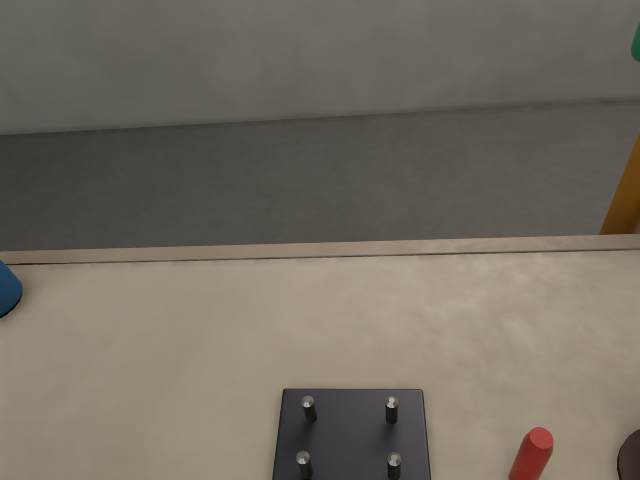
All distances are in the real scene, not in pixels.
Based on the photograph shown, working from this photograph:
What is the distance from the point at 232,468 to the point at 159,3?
235.4cm

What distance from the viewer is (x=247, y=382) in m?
0.83

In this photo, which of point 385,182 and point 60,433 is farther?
point 385,182

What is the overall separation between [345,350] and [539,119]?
221.7 centimetres

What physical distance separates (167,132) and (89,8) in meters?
0.71

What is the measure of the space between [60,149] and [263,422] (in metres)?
2.63

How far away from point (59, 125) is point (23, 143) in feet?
0.75

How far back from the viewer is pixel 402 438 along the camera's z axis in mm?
728

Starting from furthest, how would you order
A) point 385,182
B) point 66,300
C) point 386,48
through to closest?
point 386,48
point 385,182
point 66,300

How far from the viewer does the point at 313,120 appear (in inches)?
111.06

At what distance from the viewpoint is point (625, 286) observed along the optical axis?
89.0 centimetres

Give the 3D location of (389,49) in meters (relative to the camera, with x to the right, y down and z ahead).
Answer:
(0.348, -0.955, 2.541)

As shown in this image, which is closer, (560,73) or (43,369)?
(43,369)

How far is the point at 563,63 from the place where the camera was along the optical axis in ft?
8.33

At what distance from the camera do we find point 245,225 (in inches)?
88.65

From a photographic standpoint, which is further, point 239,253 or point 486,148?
point 486,148

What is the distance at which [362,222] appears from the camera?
2190 mm

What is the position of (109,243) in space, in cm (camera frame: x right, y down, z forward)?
(-93.7, 1.6, 225.6)

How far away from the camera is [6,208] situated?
252.0cm

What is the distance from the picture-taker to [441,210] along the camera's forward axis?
7.200 ft

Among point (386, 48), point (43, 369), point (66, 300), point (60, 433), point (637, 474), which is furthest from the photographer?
point (386, 48)

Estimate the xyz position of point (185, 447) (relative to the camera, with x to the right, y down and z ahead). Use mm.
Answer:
(-202, 312, 761)

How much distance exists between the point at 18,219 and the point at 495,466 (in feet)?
8.11
